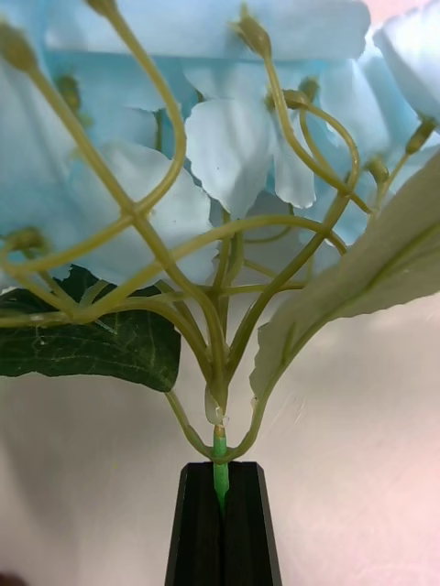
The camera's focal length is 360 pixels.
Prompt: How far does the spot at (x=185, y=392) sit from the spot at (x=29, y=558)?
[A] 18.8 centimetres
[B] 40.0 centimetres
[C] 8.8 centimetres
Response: C

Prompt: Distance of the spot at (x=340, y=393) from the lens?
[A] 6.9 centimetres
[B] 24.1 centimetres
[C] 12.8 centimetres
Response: C

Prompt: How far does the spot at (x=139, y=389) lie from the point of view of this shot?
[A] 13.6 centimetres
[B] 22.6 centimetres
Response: A

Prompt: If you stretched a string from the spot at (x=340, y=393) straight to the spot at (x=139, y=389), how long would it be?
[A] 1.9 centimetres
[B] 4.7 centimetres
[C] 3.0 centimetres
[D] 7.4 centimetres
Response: D

